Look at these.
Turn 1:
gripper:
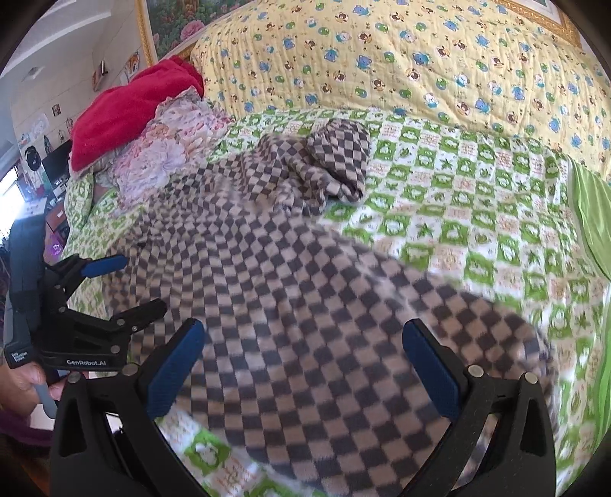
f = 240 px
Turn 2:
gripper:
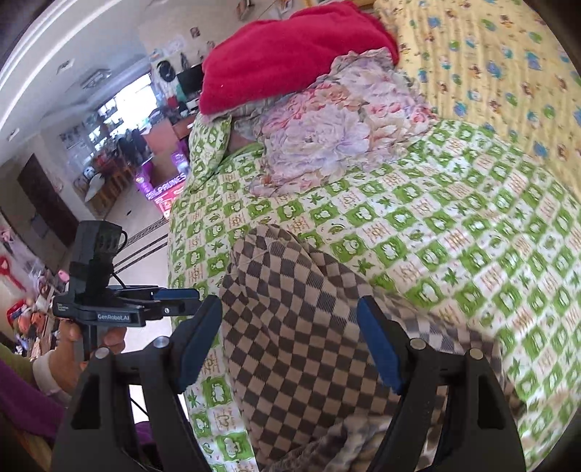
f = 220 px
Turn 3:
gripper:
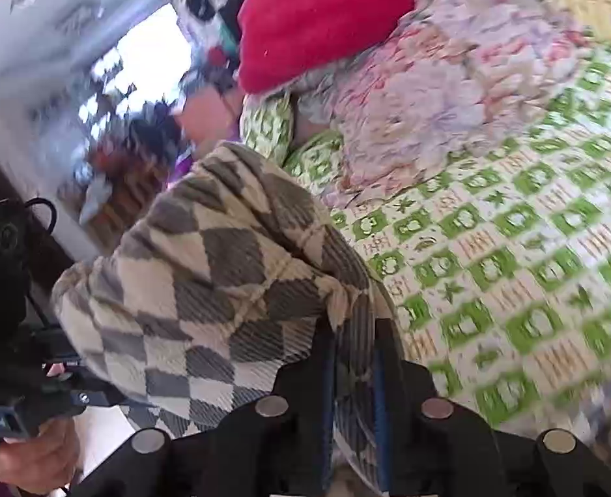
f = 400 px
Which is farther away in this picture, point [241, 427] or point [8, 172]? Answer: point [8, 172]
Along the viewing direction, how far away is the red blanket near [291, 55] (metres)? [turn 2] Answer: 0.367 meters
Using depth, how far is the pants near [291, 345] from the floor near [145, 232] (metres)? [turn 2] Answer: 2.451 meters
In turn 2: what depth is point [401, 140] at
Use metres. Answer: 0.393 meters
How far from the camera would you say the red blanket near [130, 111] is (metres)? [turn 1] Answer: 0.466 meters
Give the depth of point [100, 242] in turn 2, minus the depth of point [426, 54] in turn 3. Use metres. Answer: -0.335 meters
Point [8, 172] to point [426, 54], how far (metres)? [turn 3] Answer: 4.662 meters
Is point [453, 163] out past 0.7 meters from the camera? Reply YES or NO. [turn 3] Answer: NO
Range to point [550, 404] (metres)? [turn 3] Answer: 0.225 meters
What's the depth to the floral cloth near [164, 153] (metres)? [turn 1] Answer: 0.536 meters
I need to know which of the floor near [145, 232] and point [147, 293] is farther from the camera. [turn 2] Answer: the floor near [145, 232]
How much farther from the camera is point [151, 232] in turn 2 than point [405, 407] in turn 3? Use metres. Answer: 1.968 meters
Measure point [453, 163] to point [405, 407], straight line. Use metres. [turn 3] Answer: 0.449 meters
